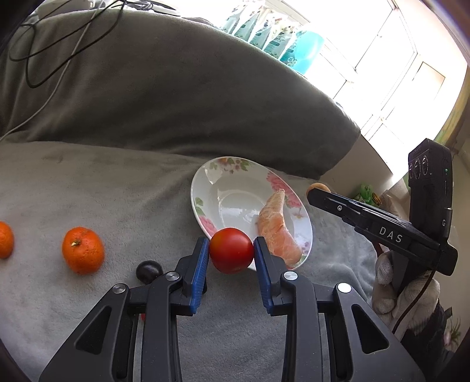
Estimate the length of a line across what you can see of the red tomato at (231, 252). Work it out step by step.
Physical size ~ 3.2 cm
Endpoints: (231, 227), (231, 274)
Size in the image = 274 - 227 = 47 px
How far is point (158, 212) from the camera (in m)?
0.19
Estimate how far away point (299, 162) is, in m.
0.40
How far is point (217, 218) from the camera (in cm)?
20.9
